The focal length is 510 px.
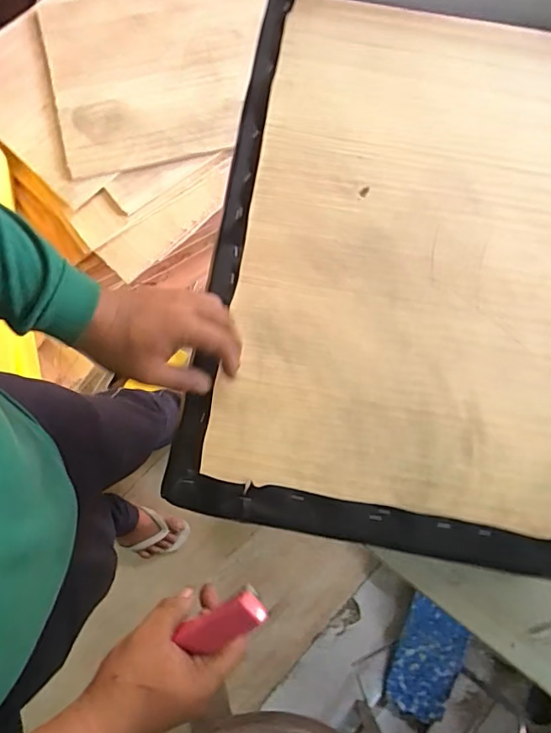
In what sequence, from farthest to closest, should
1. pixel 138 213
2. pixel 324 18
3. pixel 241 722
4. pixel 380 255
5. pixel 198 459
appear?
pixel 138 213
pixel 241 722
pixel 324 18
pixel 380 255
pixel 198 459

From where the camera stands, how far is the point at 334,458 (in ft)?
1.730

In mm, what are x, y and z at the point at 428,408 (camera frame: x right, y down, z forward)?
(159, 45, 545)

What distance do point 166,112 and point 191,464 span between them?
92.0 cm

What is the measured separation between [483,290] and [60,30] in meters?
1.208

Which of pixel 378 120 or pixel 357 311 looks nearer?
pixel 357 311

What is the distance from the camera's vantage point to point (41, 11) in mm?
1207

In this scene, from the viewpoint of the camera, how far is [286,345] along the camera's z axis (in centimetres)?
55.0

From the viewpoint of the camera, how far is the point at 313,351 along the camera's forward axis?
55.2 centimetres

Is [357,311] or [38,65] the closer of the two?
[357,311]

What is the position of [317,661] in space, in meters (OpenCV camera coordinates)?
(0.104, 0.744, 1.264)

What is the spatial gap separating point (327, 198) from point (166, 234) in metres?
0.616

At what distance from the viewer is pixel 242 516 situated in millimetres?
520

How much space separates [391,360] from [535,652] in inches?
15.58

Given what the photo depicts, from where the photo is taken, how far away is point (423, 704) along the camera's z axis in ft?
4.114

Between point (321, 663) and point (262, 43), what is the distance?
4.296 feet

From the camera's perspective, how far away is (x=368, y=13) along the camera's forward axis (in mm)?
648

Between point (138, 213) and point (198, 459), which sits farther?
point (138, 213)

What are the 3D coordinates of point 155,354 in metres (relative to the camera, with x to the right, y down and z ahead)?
(-0.109, -0.010, 0.453)

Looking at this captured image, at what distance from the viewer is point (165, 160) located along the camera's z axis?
3.709ft

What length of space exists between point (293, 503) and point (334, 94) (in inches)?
18.87

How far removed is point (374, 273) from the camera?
57.4cm

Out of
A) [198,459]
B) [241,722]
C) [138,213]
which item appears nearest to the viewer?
[198,459]
